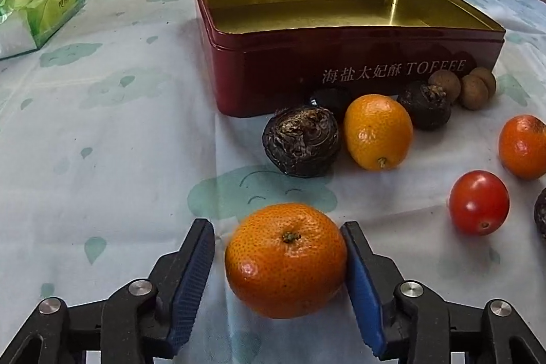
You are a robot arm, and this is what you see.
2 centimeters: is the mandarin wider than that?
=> yes
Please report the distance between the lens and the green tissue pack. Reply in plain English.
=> It's 23.6 centimeters away.
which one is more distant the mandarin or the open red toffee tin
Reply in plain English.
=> I think the open red toffee tin.
